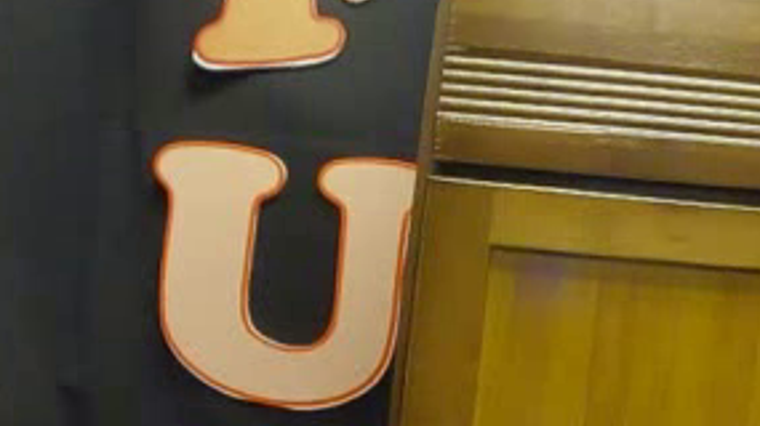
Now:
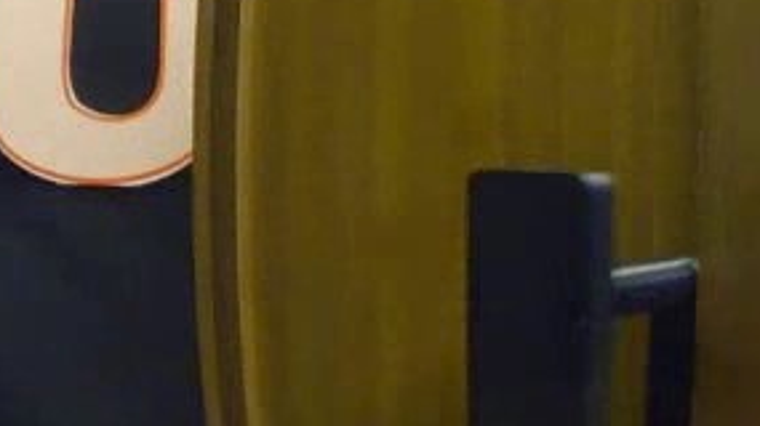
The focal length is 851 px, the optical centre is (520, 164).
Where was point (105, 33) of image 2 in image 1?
[283, 269]
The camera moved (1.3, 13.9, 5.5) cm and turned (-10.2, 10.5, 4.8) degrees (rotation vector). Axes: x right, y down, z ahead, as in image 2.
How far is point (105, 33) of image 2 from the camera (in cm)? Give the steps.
Match in image 1: (283, 269)
Lens distortion: too large to triangulate
Estimated depth ≈ 76.6 cm
